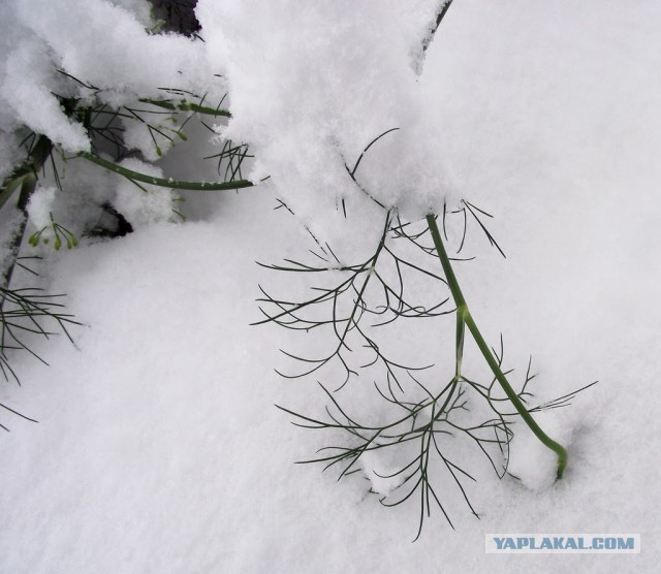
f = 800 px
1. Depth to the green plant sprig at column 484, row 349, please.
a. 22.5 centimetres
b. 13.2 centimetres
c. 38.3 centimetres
c.
